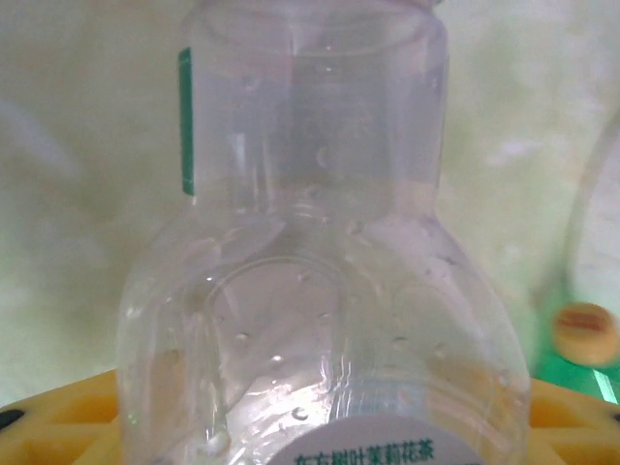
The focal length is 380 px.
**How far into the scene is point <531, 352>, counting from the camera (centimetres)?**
Estimated at 24 centimetres.

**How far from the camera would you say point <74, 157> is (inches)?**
The camera is 4 inches from point <74, 157>.

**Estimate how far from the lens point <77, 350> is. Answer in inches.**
I'd say 4 inches.

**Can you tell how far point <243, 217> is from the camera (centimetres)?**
13 centimetres, roughly.

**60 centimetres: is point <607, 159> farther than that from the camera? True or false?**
False

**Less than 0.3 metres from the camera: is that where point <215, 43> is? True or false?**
True

